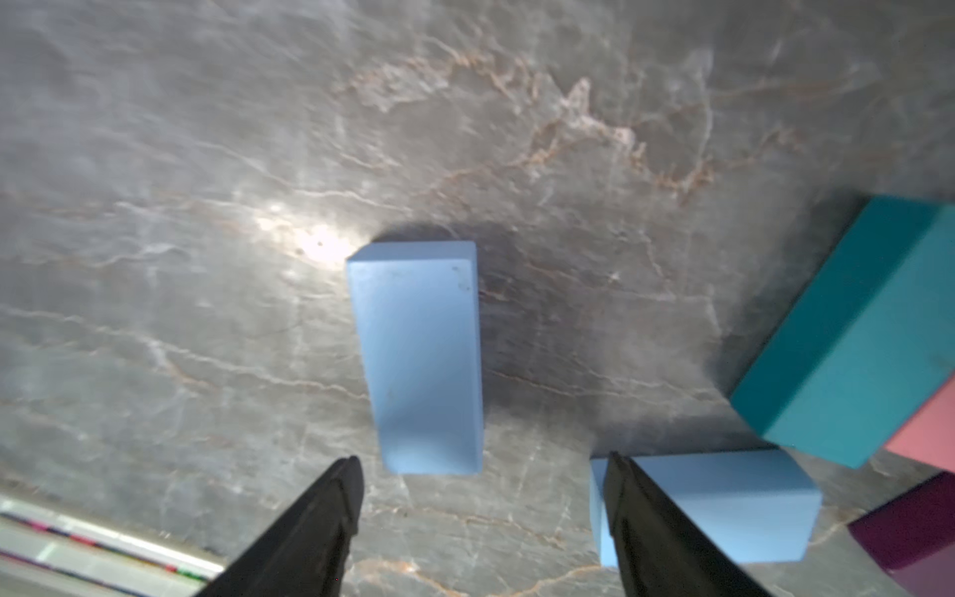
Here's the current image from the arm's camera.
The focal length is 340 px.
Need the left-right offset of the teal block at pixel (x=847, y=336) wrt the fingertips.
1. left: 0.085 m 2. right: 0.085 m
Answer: 2
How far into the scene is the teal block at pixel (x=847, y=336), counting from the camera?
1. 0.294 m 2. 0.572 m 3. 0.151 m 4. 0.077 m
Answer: 4
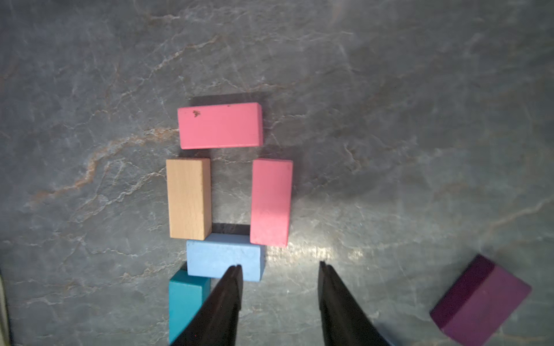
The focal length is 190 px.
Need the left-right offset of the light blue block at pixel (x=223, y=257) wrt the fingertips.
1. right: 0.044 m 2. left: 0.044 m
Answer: 2
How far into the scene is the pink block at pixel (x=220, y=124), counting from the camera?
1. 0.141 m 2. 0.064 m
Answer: 1
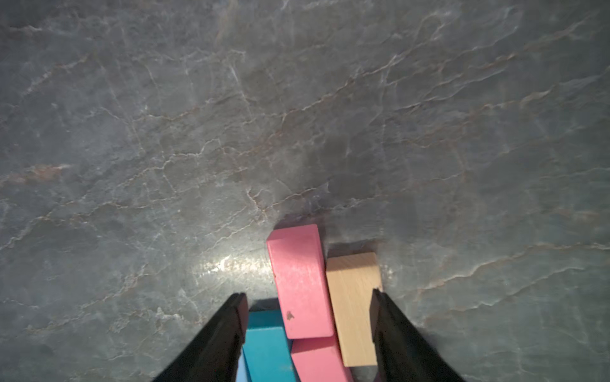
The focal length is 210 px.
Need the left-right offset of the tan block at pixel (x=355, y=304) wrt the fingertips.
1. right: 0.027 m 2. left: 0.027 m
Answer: 1
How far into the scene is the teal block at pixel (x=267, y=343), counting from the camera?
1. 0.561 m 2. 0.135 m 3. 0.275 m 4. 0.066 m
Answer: 2
